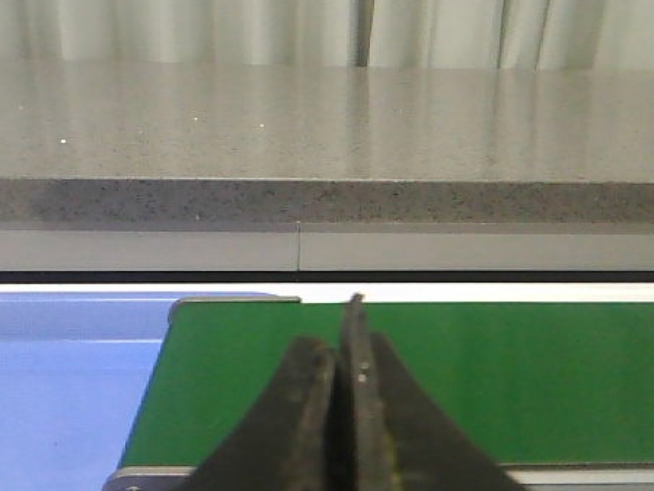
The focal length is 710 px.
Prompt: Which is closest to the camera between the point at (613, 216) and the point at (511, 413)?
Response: point at (511, 413)

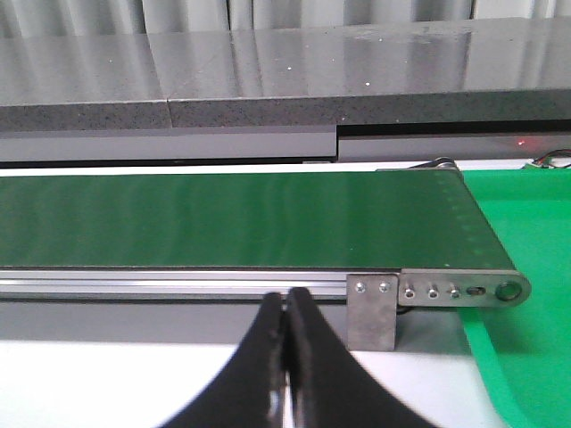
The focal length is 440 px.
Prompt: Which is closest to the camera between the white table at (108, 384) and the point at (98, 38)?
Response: white table at (108, 384)

